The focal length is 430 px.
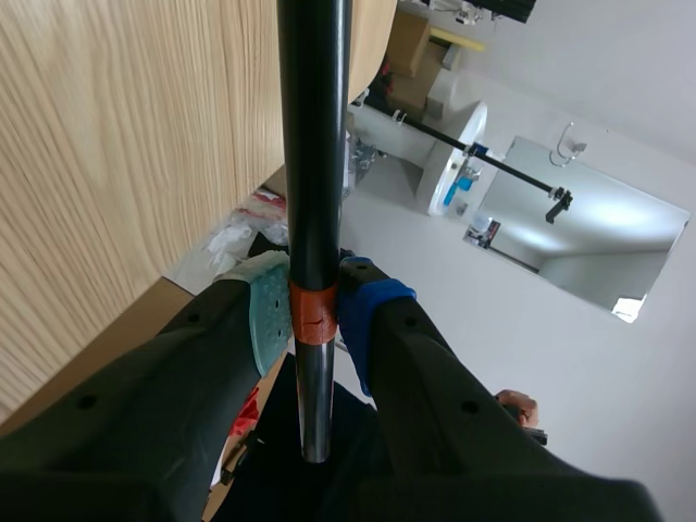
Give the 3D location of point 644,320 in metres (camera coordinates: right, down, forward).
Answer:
(1.371, 0.292, 1.990)

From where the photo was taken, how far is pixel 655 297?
1.98 m

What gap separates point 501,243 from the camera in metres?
2.15

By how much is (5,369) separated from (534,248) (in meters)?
2.21

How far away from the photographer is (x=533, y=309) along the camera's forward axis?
2108 mm

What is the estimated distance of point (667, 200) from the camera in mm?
1985

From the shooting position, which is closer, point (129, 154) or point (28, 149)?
point (28, 149)

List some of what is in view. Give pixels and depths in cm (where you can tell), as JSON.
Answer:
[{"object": "wooden table", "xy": [110, 164], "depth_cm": 17.9}, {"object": "rod", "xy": [313, 152]}]

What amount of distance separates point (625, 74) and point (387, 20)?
5.771 feet

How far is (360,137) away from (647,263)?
1.50 metres

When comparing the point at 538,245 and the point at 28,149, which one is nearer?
the point at 28,149

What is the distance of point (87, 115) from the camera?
158 millimetres

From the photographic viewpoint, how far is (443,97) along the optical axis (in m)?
2.05

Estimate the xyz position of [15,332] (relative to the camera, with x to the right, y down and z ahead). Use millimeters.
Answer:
(-142, 31, 175)

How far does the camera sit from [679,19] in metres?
1.36

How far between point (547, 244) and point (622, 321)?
50.1 centimetres

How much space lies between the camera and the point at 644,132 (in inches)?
76.56

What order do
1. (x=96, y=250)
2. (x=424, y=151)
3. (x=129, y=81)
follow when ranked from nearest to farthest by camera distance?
(x=129, y=81)
(x=96, y=250)
(x=424, y=151)
